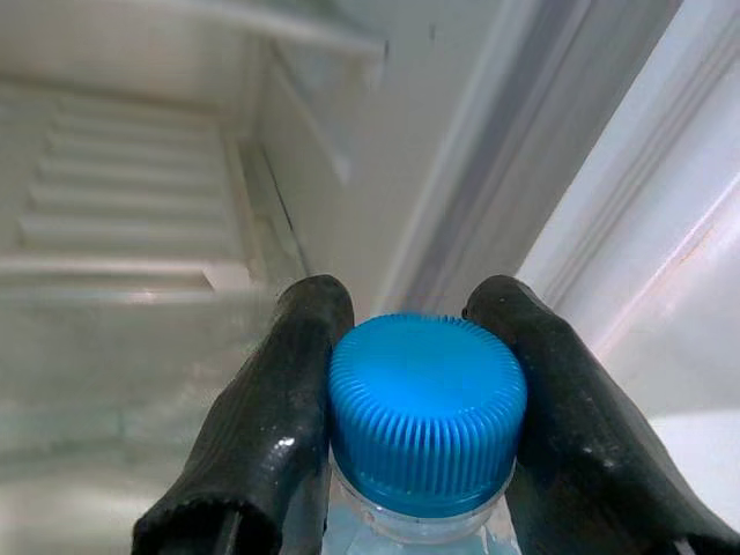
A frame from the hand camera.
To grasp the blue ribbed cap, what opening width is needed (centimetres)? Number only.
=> 2.7
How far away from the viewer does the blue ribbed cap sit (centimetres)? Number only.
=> 6.3
